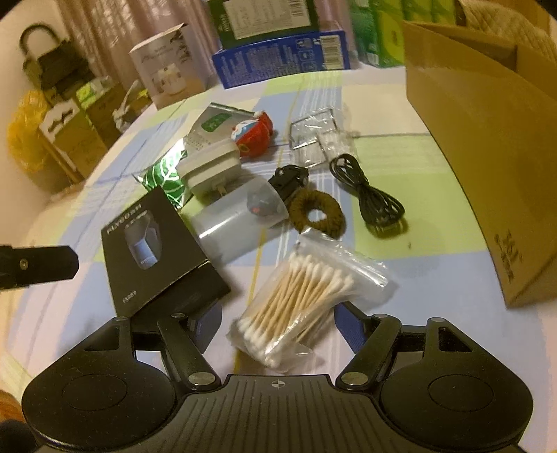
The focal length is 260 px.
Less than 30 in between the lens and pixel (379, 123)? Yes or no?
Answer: yes
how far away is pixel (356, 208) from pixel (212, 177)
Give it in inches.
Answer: Straight line: 5.3 in.
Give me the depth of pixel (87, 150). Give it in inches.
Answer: 37.8 in, roughly.
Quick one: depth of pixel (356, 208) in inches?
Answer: About 8.6 in.
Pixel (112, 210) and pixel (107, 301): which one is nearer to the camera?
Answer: Should be pixel (107, 301).
